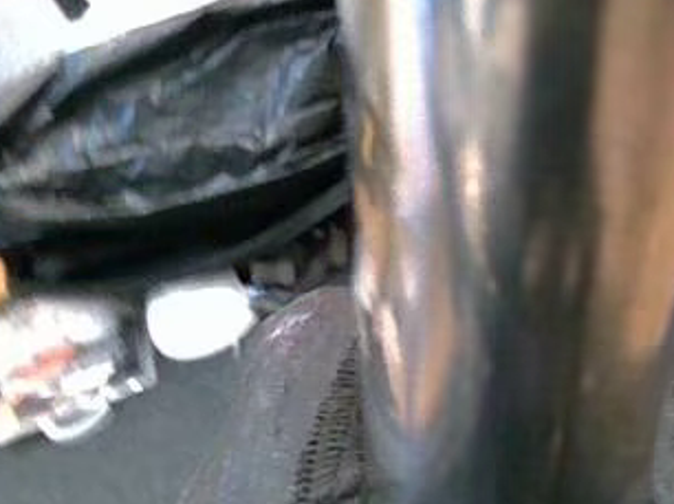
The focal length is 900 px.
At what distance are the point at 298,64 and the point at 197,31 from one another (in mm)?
78

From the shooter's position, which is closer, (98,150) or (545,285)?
(545,285)

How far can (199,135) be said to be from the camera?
2.189ft

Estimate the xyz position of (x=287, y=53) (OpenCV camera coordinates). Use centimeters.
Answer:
(-3.6, -14.5, 64.9)

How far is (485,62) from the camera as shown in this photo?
0.157 ft

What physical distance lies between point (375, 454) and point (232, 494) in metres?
0.011

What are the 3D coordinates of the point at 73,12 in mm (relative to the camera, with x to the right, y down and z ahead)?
(-257, -235, 870)

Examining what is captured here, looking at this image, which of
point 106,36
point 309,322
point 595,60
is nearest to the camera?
point 595,60

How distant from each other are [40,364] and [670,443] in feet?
2.444

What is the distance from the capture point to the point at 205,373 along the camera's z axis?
68.0 cm

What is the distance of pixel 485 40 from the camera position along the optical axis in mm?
47

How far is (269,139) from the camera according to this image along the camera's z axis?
2.144ft

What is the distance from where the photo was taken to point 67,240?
682mm

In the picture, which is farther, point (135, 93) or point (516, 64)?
point (135, 93)

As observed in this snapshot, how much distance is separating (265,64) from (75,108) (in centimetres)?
14.9

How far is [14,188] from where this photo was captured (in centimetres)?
66.1

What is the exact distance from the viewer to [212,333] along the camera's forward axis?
0.689 meters

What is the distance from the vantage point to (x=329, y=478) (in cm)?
6.3

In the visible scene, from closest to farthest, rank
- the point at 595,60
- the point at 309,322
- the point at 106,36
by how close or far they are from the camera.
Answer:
the point at 595,60, the point at 309,322, the point at 106,36

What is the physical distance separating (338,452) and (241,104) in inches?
24.18

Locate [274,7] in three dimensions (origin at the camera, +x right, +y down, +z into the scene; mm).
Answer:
(-45, -175, 636)

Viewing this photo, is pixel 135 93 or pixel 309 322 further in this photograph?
pixel 135 93
